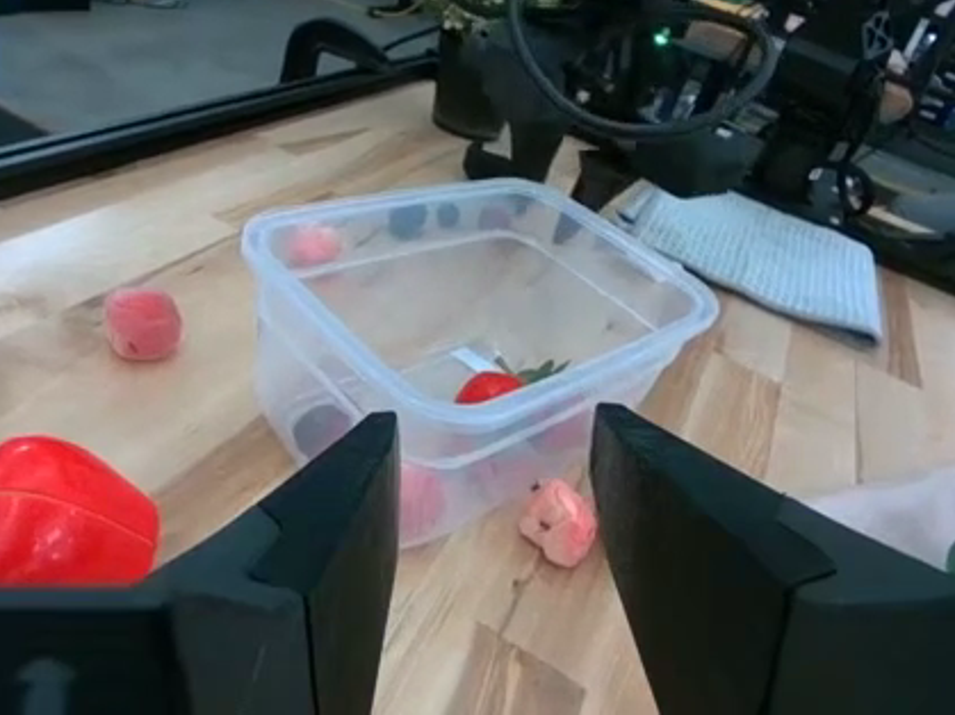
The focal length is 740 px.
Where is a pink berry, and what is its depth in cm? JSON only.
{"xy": [140, 317], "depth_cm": 30.3}
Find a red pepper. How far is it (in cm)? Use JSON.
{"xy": [44, 520], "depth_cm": 18.5}
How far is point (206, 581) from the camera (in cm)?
5.9
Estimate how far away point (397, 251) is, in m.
0.314
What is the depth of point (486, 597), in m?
0.256
